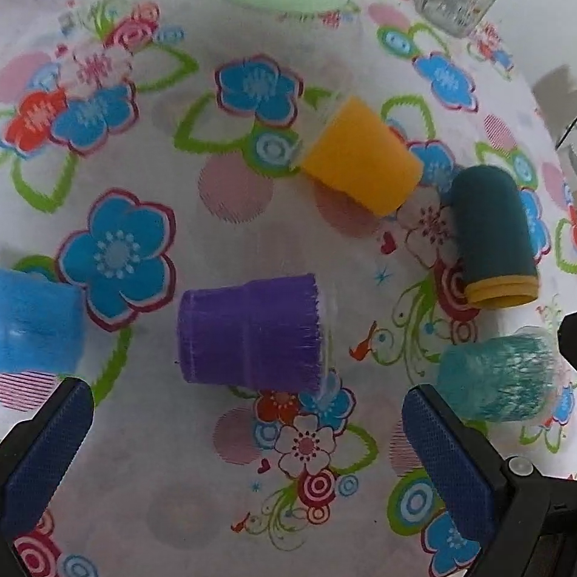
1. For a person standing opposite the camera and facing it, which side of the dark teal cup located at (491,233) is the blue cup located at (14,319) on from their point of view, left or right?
Right.
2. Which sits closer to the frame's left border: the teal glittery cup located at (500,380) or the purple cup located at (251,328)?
The purple cup.
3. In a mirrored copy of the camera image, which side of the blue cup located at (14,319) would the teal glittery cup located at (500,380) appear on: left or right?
Left.
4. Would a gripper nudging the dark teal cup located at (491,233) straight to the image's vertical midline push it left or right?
Left.
